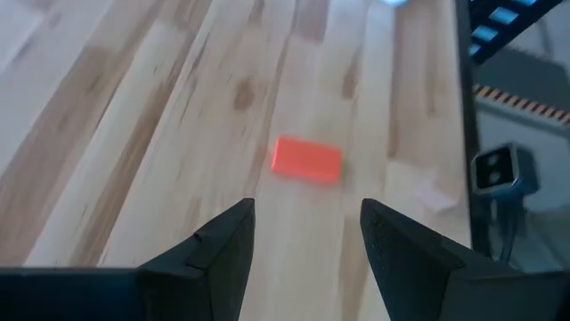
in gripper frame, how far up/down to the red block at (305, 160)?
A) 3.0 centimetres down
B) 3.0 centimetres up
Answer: A) 3.0 centimetres down
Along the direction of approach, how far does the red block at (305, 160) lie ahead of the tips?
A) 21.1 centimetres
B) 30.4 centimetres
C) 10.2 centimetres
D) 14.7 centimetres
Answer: D) 14.7 centimetres
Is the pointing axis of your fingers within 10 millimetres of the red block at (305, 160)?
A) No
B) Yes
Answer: A) No
